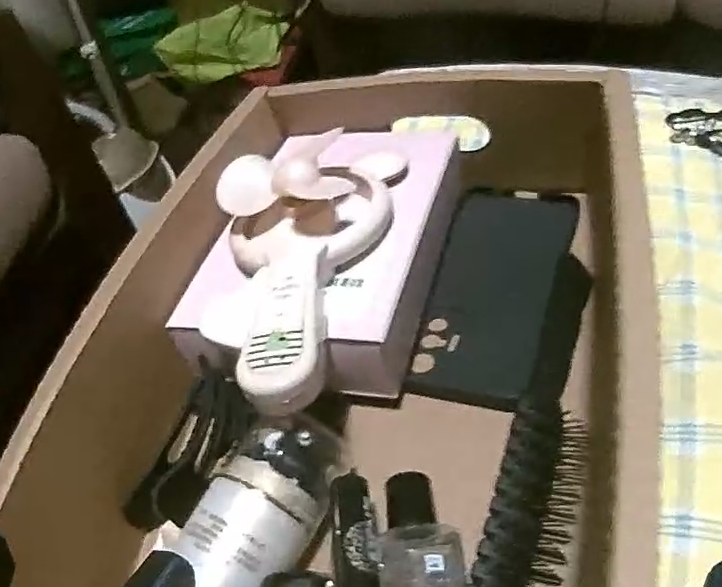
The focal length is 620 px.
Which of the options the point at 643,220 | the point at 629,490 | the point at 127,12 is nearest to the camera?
the point at 629,490

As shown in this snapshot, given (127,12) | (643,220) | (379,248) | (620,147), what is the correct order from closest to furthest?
(643,220), (620,147), (379,248), (127,12)

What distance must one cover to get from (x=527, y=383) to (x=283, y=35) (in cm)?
117.2

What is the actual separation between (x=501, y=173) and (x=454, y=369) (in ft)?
0.497

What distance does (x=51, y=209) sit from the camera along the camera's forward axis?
2.534ft

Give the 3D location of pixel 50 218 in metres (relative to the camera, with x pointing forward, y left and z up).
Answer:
(0.772, 0.430, 0.114)

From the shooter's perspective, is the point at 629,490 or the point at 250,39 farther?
the point at 250,39

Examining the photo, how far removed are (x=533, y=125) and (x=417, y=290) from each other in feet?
0.440

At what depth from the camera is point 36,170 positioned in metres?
0.742

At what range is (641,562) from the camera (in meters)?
0.134

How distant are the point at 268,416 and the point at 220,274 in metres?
0.094

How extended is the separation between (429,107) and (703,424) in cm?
23.9

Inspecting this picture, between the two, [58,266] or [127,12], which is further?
[127,12]

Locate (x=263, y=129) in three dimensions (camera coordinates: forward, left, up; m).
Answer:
(0.383, 0.064, 0.105)

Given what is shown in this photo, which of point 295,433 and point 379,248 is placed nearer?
point 295,433

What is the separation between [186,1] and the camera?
4.083 ft

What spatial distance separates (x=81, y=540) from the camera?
0.235m

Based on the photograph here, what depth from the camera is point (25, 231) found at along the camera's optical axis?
0.727 metres

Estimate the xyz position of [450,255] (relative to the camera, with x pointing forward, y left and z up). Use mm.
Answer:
(359, -52, 23)

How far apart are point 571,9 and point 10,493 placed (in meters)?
0.964

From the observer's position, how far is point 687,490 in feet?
0.742

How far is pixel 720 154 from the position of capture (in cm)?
37.9

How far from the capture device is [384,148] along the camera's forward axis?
36.3 centimetres
